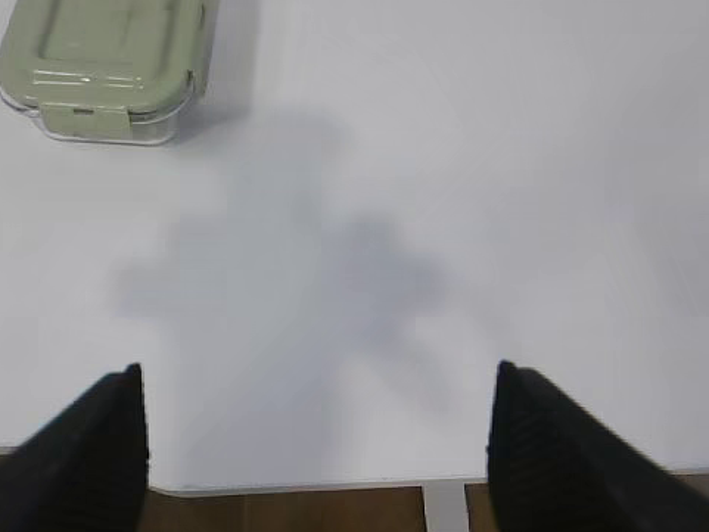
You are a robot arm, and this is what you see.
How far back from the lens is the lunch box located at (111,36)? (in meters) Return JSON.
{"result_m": 0.383}
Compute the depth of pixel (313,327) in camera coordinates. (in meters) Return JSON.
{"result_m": 0.377}
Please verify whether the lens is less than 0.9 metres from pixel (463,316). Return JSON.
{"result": true}
